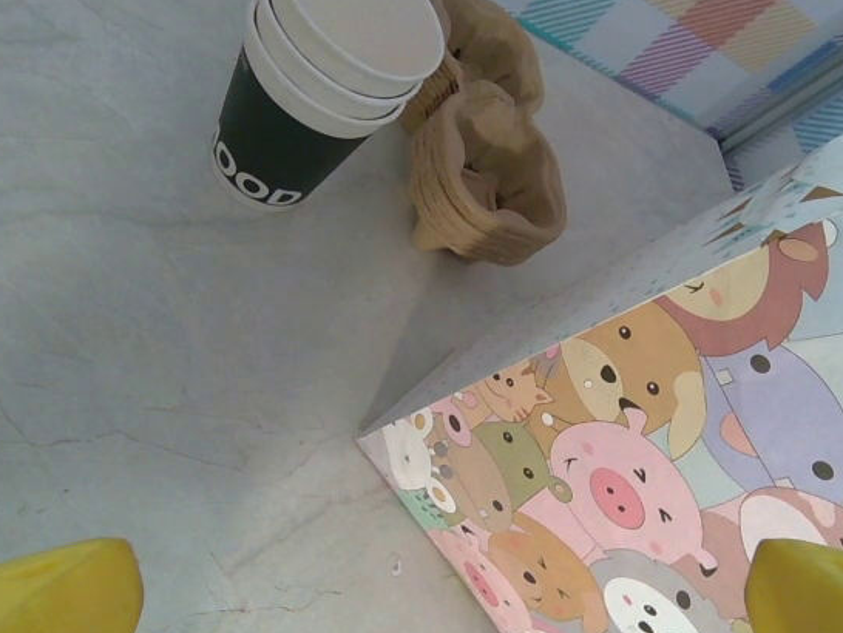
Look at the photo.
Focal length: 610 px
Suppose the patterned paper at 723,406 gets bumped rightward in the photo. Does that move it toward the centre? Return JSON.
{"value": "no"}
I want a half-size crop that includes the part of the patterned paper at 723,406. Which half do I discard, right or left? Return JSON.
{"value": "left"}
